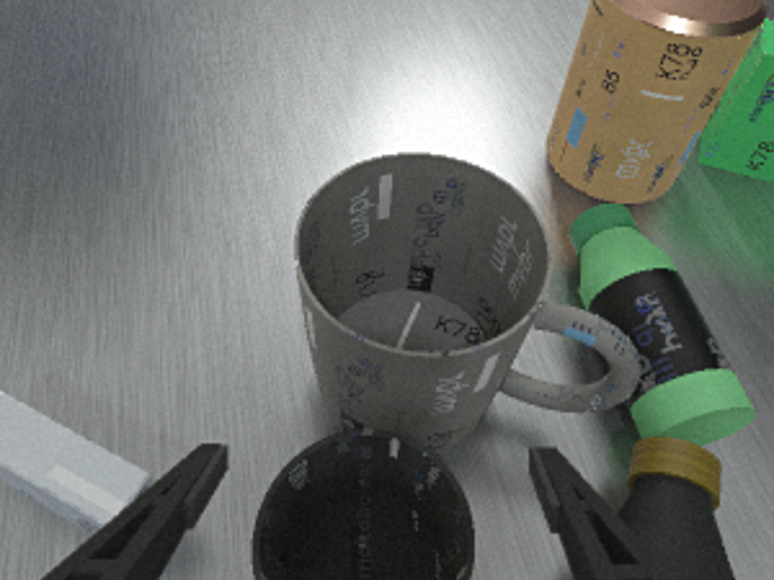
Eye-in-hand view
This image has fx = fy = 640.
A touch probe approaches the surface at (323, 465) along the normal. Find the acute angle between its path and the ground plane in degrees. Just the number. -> 5
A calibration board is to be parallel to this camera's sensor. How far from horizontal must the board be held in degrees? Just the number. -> 34
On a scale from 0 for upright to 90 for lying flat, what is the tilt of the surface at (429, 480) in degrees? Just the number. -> 5
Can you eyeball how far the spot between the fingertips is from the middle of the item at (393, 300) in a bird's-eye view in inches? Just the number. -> 3.1
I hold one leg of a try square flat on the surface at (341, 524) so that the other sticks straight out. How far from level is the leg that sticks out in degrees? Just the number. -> 90
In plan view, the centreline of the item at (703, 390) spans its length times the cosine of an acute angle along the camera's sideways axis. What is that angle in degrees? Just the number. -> 80
